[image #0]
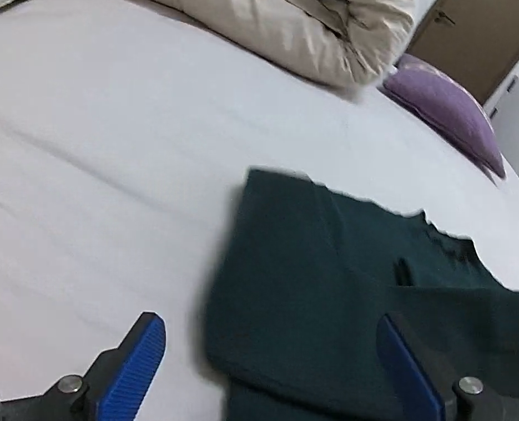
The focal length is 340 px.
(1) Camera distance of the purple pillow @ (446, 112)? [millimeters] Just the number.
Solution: 737
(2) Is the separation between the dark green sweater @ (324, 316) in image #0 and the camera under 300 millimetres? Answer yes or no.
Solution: Yes.
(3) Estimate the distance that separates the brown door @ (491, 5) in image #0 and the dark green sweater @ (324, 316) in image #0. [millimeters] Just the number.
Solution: 2841
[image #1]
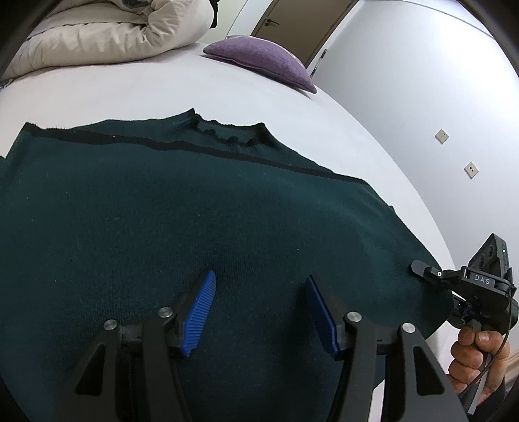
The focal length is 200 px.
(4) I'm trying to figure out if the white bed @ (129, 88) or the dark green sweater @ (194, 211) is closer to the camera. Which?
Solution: dark green sweater
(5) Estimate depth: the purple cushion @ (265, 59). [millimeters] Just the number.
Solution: 478
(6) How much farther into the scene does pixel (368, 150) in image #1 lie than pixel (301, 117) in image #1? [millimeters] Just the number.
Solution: 124
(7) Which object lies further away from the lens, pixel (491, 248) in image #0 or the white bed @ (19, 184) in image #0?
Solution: pixel (491, 248) in image #0
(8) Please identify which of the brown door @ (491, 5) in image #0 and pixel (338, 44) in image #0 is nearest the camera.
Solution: pixel (338, 44) in image #0
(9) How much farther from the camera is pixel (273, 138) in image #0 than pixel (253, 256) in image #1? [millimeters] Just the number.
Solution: 250
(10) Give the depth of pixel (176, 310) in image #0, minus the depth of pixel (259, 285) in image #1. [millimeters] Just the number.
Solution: 74
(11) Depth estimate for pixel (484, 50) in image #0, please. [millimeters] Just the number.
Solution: 2022
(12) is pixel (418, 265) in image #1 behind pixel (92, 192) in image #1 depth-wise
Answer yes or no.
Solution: Yes.
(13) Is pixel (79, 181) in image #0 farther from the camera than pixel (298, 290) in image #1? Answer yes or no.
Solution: Yes.
